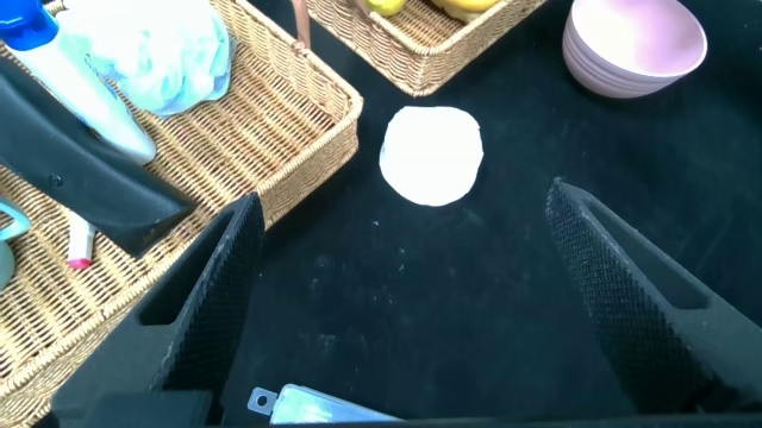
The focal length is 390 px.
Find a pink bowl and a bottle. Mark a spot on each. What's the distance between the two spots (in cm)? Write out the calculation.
Pink bowl: at (634, 39), depth ≈ 47.1 cm
Bottle: at (32, 36), depth ≈ 23.1 cm
Difference across the image ≈ 54.0 cm
Depth difference = 47.1 - 23.1 = 24.0 cm
Distance = √(difference across the image² + depth difference²) = √(54.0² + 24.0²) = 59.1 cm
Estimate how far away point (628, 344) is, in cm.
8.5
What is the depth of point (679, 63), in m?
0.425
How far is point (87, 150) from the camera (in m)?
0.284
